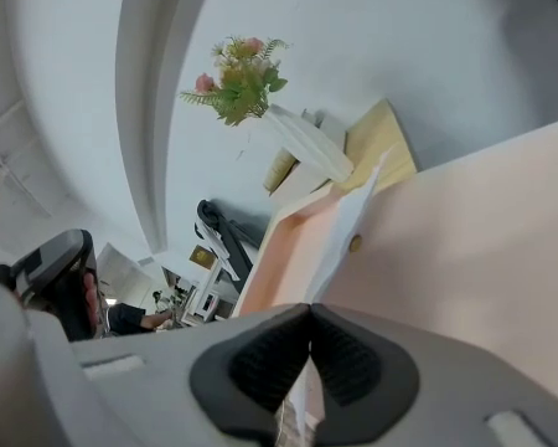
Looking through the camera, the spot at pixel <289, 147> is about thirty-six centimetres away.
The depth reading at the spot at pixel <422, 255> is sixteen centimetres.
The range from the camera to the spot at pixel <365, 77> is thirty-nine centimetres.
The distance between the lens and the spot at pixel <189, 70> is fifty-three centimetres.
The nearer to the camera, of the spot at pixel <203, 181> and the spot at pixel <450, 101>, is the spot at pixel <450, 101>.
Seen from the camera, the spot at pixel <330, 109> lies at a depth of fifty-one centimetres.
